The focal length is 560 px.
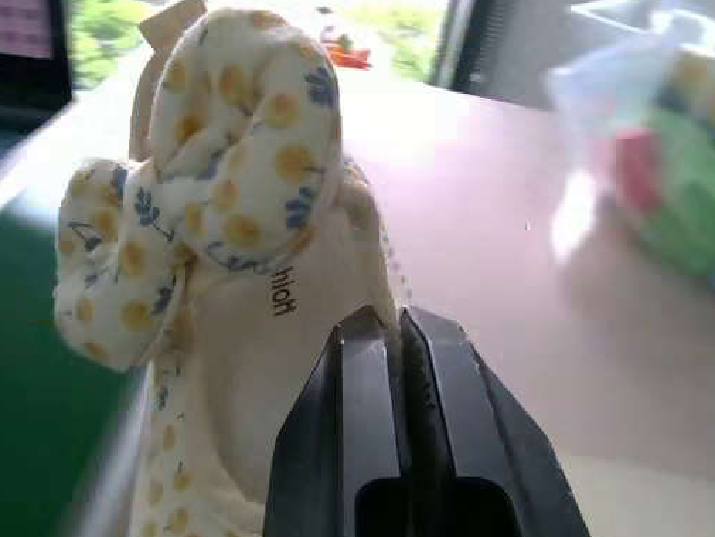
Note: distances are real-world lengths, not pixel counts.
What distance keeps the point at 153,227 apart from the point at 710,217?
1.154 feet

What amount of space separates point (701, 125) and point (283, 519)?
1.306ft

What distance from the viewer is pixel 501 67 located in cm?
85.9

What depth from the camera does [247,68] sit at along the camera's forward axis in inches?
3.39

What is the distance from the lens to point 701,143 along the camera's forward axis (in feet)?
1.174

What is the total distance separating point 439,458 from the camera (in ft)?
0.206

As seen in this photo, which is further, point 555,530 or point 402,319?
point 402,319

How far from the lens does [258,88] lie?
8.6cm

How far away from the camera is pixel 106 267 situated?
118mm

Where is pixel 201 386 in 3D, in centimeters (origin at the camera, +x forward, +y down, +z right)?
(12.2, 2.6, -3.5)

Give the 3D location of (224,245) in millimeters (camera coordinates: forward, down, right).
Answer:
(100, -4, -24)

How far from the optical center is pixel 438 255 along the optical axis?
1.097 ft

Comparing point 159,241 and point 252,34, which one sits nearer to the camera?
point 252,34

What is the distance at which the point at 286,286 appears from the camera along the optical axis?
0.371 feet

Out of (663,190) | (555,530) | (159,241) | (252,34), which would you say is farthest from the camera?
(663,190)

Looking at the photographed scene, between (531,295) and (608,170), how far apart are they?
0.438 ft

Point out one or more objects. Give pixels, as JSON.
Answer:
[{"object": "cream shoe", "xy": [222, 227]}]
